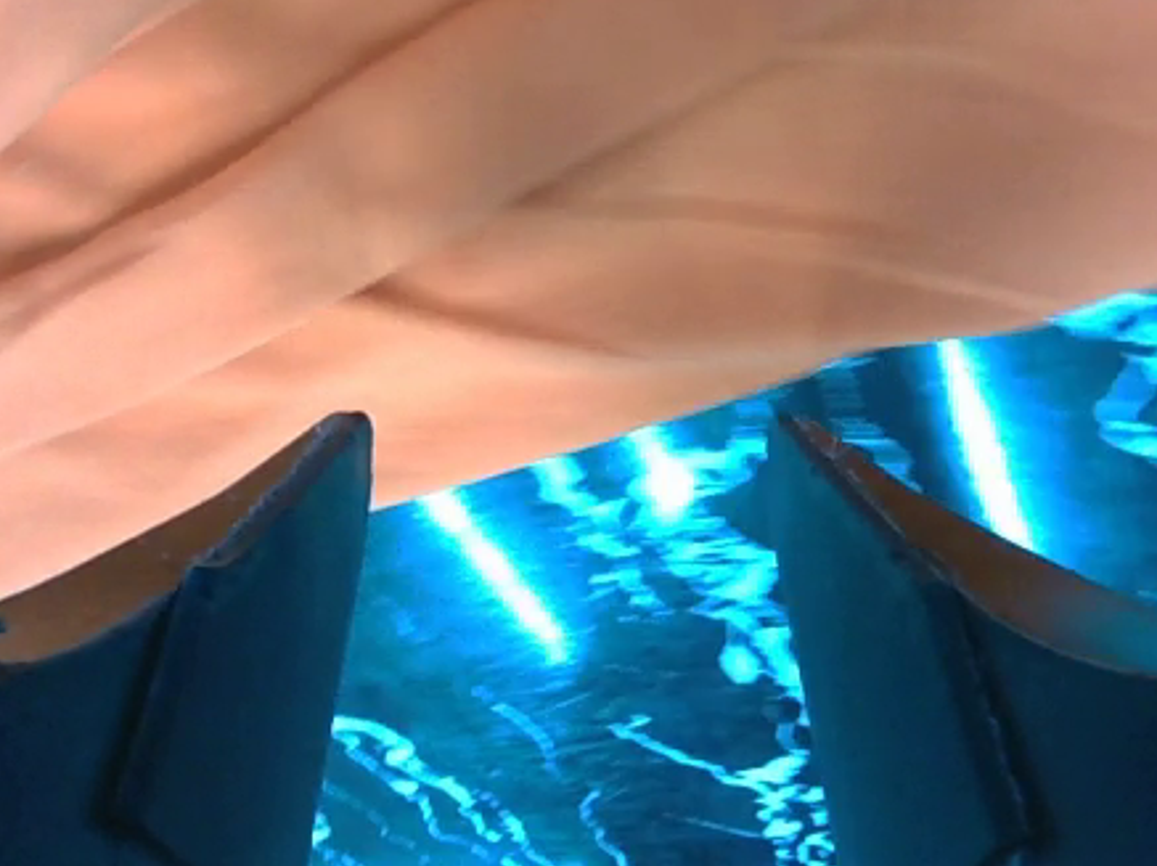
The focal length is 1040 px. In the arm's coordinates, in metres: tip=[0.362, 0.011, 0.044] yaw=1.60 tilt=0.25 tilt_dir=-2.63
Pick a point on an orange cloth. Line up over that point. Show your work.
Orange cloth: pixel (509, 56)
Spot straight below the gripper: (592, 283)
Offset right in the picture ≈ -0.012 m
Offset up in the picture ≈ 0.042 m
Picture right, in the arm's axes = (cos(yaw), sin(yaw)) = (cos(1.60), sin(1.60)) = (-0.029, 1.000)
Picture up, in the arm's axes = (-sin(yaw), cos(yaw)) = (-1.000, -0.029)
Move = offset right × picture right + offset up × picture up = -0.012 × (-0.029, 1.000) + 0.042 × (-1.000, -0.029) = (-0.042, -0.013) m
New position = tip + move = (0.362, 0.011) + (-0.042, -0.013) = (0.320, -0.002) m
Length of the move = √((-0.042)² + (-0.013)²) = 0.044 m
Lined up before moving (within 0.02 m)? 0.044 ≥ 0.02, so no
